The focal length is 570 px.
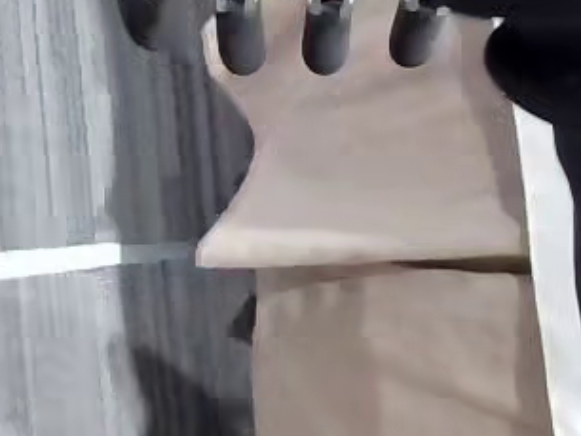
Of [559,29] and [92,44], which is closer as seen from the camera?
[559,29]

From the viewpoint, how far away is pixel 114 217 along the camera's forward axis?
0.70 meters

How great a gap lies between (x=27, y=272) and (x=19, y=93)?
19.4cm

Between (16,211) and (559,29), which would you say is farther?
(16,211)

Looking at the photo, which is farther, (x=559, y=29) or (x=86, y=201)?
(x=86, y=201)

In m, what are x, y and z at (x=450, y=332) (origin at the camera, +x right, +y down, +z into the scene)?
(0.099, 0.069, 0.354)

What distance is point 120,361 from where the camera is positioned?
69.9 centimetres

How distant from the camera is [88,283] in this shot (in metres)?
0.69

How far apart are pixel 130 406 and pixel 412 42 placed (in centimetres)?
63.6

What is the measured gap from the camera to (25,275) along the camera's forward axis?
0.67 metres

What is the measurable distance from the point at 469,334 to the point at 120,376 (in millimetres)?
472

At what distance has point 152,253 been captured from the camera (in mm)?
714

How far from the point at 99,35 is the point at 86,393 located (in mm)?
404

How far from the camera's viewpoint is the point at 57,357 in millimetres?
675

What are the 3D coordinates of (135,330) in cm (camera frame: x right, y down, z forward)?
(-17.3, 12.5, 70.5)

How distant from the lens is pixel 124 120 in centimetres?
70.1

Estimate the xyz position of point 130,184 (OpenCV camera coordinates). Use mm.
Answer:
(-187, -42, 704)

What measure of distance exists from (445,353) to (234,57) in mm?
247

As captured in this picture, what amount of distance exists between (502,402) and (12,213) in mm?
543

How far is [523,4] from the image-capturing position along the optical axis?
5.8 centimetres

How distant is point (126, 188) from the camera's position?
27.66 inches
